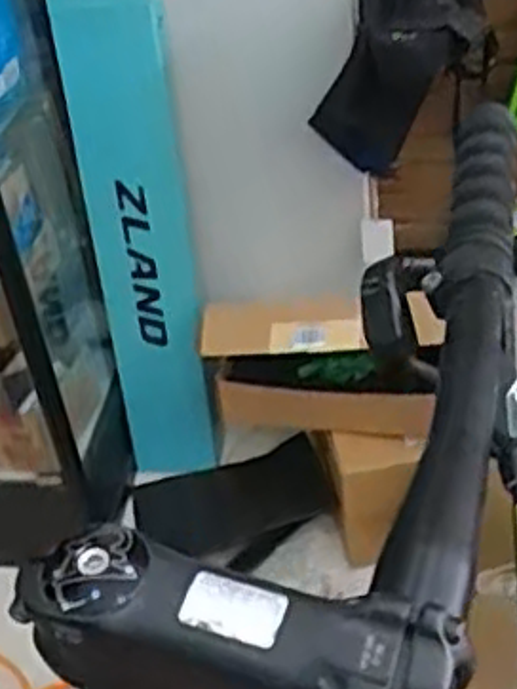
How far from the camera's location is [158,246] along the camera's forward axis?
1.81 m

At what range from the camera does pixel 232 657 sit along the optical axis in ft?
0.97

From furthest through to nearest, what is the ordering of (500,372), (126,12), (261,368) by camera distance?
(261,368)
(126,12)
(500,372)

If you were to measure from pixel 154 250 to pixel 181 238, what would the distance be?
5.1 cm

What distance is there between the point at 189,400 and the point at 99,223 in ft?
1.19

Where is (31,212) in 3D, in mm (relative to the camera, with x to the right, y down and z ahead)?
(-367, -214, 1714)

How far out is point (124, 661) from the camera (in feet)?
1.01

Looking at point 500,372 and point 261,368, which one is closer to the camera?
point 500,372

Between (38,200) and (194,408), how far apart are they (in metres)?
0.47

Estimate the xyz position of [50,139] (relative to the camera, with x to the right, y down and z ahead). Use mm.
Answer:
(-345, -339, 1752)

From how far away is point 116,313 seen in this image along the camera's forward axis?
6.169 feet

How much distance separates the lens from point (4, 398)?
1818 mm

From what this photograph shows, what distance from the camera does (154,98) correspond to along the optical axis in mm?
1664

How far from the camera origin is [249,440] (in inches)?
77.52

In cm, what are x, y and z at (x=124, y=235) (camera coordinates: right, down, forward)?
(-22.9, -18.7, 180.6)

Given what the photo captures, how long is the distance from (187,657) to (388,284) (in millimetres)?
190

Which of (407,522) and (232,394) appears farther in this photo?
(232,394)

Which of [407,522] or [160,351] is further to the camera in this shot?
[160,351]

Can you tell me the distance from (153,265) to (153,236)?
54mm

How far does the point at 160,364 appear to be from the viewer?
1909 millimetres

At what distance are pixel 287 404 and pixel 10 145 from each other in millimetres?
650

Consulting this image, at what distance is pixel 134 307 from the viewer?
1.87 m

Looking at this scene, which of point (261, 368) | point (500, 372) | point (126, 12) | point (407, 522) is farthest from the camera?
point (261, 368)
